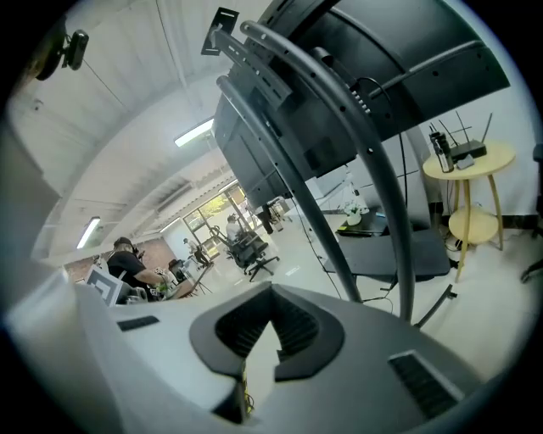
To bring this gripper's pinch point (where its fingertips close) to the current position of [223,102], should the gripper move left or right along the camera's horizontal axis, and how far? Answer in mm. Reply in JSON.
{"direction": "left", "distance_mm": 261}

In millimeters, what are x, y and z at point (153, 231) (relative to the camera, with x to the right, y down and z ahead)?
(-4275, 599, 3656)

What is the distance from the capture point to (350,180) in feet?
3.961

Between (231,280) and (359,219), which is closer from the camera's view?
(359,219)

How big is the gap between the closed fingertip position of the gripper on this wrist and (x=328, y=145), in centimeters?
35.9

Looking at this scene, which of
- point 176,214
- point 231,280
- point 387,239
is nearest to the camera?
point 387,239

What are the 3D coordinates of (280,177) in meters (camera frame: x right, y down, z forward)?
(0.038, -0.156, 0.516)

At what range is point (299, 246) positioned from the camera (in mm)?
2327

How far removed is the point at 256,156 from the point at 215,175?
13.191 feet

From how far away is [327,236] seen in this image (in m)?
0.369

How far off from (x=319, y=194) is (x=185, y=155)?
2.981 metres

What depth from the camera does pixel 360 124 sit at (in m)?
0.171

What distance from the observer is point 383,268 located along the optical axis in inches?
13.55

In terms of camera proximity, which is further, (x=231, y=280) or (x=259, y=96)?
(x=231, y=280)

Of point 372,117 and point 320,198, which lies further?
point 320,198

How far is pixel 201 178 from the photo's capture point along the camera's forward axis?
153.98 inches

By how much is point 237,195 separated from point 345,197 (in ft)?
10.416

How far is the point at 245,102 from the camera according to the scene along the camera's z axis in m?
0.320

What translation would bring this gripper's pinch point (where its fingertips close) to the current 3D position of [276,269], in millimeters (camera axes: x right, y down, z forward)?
(88, 848, 1906)

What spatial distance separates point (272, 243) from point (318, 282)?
6.694 feet

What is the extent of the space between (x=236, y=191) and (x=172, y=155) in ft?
7.157

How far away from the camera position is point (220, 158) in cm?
347.3

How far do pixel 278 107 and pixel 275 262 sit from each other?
2.296 metres

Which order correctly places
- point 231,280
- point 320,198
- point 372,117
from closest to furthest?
point 372,117 < point 320,198 < point 231,280

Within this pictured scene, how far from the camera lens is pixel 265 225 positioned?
396.3 cm

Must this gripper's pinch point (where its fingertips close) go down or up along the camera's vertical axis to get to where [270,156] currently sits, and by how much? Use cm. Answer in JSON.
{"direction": "up", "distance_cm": 22.4}

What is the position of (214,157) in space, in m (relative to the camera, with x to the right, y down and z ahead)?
(-1.600, -1.635, 3.249)
